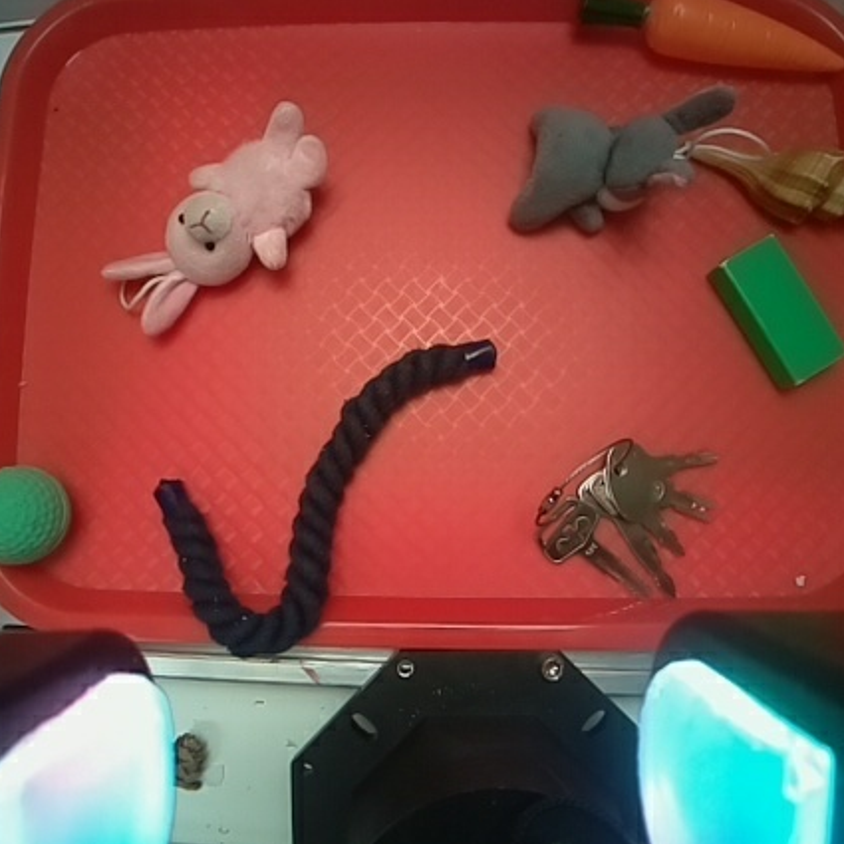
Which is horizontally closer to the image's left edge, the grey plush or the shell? the grey plush
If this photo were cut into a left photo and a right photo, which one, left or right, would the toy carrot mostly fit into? right
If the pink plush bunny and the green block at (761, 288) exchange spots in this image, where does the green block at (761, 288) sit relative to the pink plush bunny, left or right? left
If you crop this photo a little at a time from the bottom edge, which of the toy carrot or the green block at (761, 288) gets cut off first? the green block
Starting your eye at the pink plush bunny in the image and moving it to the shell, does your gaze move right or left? right
